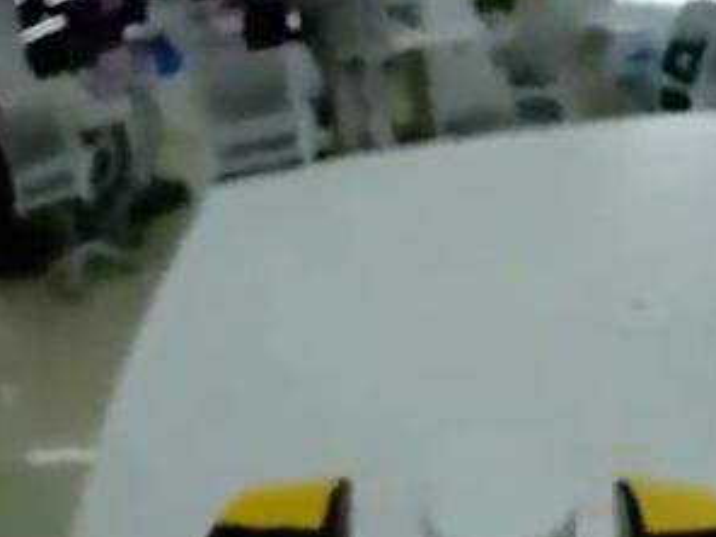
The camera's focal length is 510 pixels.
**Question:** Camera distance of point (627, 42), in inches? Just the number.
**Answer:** 96.8

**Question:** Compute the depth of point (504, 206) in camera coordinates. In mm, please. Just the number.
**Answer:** 600

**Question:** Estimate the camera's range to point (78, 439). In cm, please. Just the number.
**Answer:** 151.5

